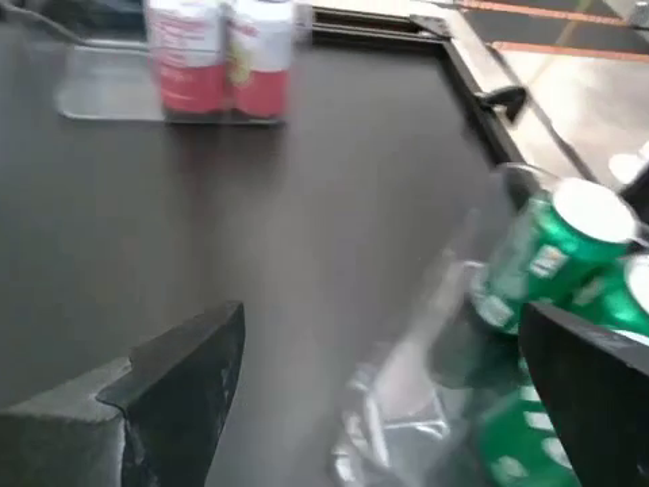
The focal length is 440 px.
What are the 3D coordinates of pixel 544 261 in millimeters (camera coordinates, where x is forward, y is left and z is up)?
(287, -146, -12)

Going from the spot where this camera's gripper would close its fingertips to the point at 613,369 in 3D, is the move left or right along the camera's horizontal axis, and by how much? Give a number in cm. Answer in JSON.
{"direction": "right", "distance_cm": 3.5}

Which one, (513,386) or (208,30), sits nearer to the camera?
(513,386)

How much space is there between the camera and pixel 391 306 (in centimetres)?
36.0

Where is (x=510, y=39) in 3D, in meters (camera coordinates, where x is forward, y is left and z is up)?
(3.083, -1.324, 1.446)

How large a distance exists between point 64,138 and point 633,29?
476.2 centimetres

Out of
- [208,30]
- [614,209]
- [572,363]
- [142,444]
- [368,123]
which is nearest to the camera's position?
[142,444]

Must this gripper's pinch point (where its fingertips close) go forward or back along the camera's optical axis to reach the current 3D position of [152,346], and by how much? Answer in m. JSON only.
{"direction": "back", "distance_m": 0.030}

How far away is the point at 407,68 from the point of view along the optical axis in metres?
0.62

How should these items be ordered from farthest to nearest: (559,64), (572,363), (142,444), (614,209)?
(559,64) → (614,209) → (572,363) → (142,444)

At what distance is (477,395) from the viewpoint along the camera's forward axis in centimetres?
32.0

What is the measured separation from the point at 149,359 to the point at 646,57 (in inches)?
173.83

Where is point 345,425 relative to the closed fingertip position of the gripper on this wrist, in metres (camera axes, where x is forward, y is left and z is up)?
(0.184, 0.000, -0.102)

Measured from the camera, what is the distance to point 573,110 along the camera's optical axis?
261.8cm

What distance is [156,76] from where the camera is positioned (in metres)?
0.44

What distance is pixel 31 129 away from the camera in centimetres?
42.2

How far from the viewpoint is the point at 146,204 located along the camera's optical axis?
0.39 meters

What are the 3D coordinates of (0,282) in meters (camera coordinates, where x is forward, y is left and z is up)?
(0.320, 0.232, -0.028)

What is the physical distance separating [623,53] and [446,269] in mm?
3976

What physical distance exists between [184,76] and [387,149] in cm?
22.1

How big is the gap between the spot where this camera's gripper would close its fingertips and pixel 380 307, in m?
0.25

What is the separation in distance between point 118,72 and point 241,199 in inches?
8.51

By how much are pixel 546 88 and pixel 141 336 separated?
10.005 feet

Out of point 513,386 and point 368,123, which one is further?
point 368,123

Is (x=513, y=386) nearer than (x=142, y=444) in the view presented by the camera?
No

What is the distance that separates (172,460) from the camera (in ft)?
0.24

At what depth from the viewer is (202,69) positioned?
0.42 meters
